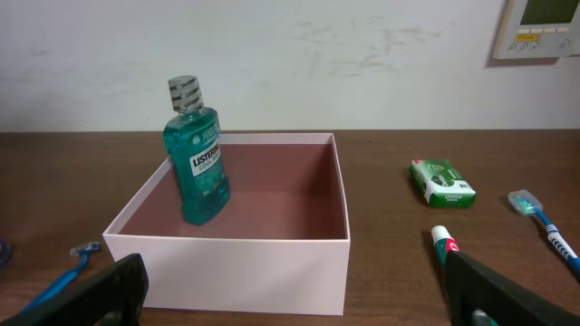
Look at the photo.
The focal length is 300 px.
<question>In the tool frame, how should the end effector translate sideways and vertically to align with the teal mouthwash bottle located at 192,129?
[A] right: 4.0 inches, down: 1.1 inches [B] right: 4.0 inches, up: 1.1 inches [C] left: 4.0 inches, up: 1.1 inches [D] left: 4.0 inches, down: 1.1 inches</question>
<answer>D</answer>
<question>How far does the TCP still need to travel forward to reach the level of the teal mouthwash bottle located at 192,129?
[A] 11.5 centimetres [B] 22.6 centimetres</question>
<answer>B</answer>
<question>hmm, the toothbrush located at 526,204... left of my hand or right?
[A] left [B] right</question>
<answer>B</answer>
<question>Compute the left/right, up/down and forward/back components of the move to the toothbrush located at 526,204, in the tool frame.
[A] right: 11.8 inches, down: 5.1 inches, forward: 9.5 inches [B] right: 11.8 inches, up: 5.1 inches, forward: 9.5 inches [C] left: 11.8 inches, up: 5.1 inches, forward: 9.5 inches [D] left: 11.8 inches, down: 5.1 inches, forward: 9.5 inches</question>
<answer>A</answer>
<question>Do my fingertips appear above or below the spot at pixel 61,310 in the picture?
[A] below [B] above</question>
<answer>B</answer>
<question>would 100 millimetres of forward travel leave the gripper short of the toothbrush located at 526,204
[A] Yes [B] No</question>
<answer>A</answer>
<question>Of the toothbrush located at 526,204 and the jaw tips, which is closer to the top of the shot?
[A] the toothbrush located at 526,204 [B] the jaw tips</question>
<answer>A</answer>
